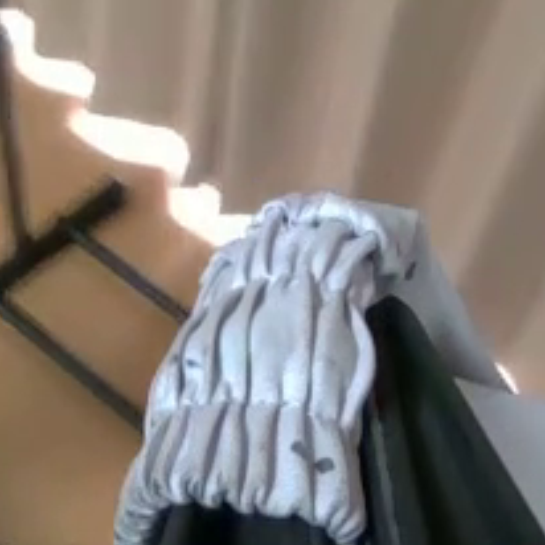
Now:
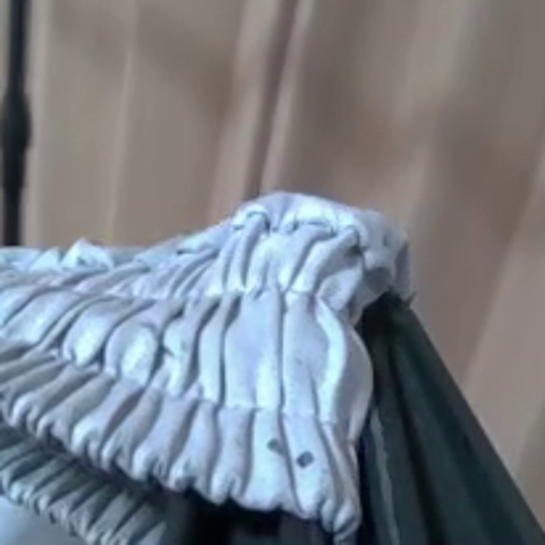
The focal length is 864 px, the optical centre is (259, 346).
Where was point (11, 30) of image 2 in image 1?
out of view
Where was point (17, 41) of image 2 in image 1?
out of view
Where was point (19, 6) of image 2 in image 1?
out of view
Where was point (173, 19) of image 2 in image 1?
out of view
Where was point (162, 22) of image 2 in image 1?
out of view
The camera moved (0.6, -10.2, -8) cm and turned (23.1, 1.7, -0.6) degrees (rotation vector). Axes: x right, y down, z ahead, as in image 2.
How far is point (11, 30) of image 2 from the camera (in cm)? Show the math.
Match in image 1: out of view, so can't triangulate
Depth by eye ≈ 98.8 cm
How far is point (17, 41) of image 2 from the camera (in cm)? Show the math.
Match in image 1: out of view, so can't triangulate
Depth by eye ≈ 98.9 cm
